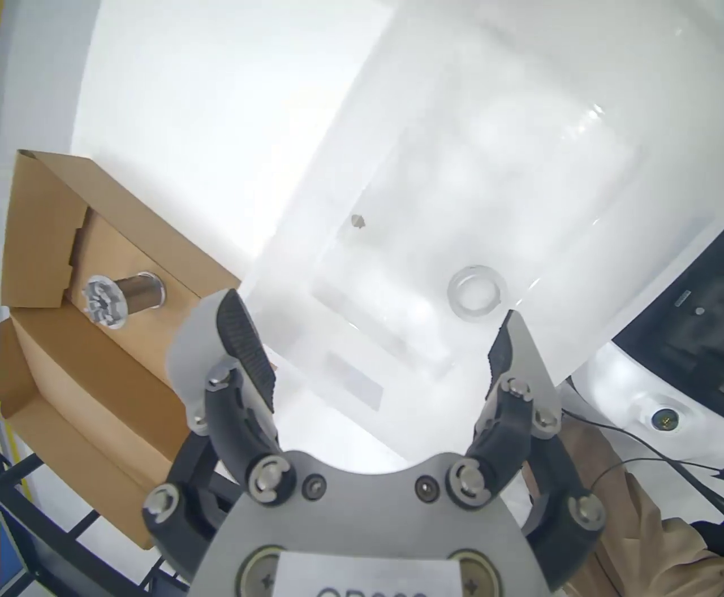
Need depth of the toothed metal cylinder located at 115,294 from the camera.
a. 24.3 cm
b. 36.2 cm
a. 24.3 cm
Quick sanity check: the surface at 487,102 more than 33 cm out from the camera?
a. Yes
b. No
b. No
distance from camera to the small dark nut located at 357,219?
a. 23.8 cm
b. 4.1 cm
c. 13.2 cm
d. 7.3 cm
a. 23.8 cm
Estimate the distance from the camera to the surface at 632,476.
a. 57.2 cm
b. 29.1 cm
a. 57.2 cm
is the surface at 437,177 more distant from the lens than the surface at 99,405
a. Yes
b. No
b. No
Could you estimate how far the surface at 233,94 is from the camera?
a. 22.3 cm
b. 40.9 cm
c. 75.2 cm
a. 22.3 cm
What distance separates the surface at 632,476 from the toothed metal cylinder located at 115,294?
a. 201.3 cm
b. 103.6 cm
c. 53.3 cm
b. 103.6 cm
What depth does the camera see the surface at 492,303 at?
a. 33.7 cm
b. 23.8 cm
c. 47.7 cm
b. 23.8 cm
